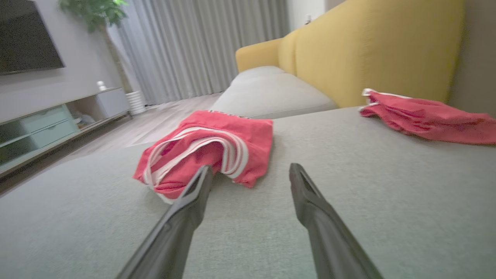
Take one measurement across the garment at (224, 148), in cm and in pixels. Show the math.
Actual size ≈ 19.9 cm
Edge pixels: (139, 161), (271, 142)
Size in pixels = √((271 - 139)² + (161 - 142)²) = 133 px
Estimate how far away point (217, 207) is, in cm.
24.3
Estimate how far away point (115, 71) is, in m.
3.21
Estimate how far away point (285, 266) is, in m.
0.17
